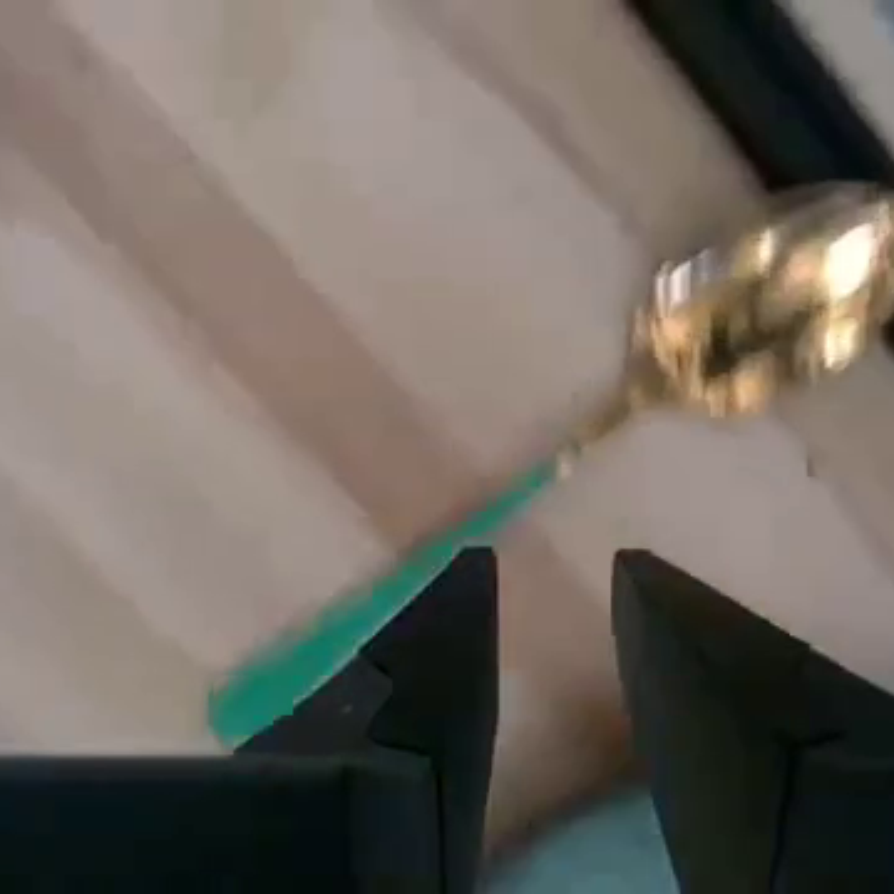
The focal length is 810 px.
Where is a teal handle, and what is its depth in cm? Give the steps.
Location: (284, 671)
Endpoints: (214, 729), (549, 460)
Size in the image = √((549 − 214)² + (729 − 460)²) = 430 px
True size ≈ 11.1 cm
Distance = focal length × true size / size in the image = 810 × 11.1 / 430 = 20.9 cm
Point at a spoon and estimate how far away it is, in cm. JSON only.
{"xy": [766, 311], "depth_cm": 18.9}
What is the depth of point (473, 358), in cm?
19.9
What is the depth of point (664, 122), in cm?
19.3
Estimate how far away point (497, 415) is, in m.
0.202
